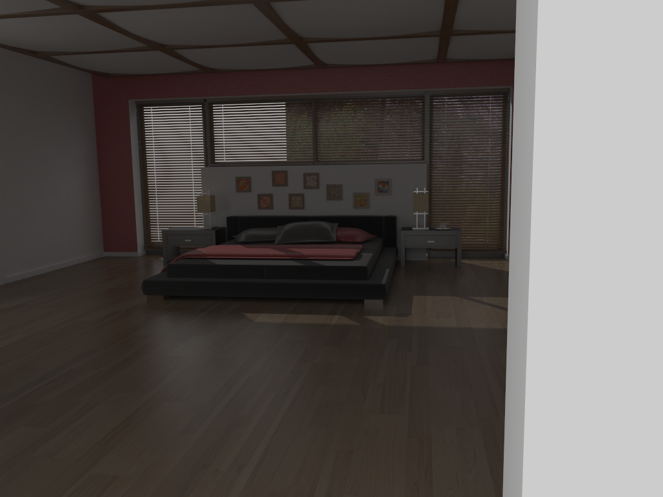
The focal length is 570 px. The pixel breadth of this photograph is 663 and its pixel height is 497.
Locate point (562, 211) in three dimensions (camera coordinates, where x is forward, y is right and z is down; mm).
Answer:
(845, 340, -55)

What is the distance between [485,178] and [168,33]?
4137mm

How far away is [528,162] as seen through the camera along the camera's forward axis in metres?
0.88

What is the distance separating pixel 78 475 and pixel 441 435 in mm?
1466

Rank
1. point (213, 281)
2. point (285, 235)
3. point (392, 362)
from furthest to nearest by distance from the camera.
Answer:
point (285, 235) > point (213, 281) > point (392, 362)

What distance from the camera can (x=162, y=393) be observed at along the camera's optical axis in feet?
9.80

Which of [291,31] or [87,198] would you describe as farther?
[87,198]

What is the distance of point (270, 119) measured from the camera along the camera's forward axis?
7.58m

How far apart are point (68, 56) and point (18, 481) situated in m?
5.13

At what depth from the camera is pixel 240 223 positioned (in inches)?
287

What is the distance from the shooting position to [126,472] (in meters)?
2.21

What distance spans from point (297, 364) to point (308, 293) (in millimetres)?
1545

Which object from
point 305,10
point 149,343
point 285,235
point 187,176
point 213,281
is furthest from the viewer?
point 187,176

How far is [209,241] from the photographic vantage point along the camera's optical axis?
23.4ft

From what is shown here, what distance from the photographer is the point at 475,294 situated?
17.2ft

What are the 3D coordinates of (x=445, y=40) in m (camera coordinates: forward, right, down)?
(5.53, 1.09, -2.01)

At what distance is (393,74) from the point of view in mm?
7029

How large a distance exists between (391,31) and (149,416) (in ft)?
12.6

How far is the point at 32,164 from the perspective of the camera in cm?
647

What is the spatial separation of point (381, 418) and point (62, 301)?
369cm

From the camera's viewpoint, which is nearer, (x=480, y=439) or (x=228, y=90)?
(x=480, y=439)

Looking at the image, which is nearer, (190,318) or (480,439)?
(480,439)

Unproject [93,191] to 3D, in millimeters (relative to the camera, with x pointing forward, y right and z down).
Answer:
(7683, -3184, -767)
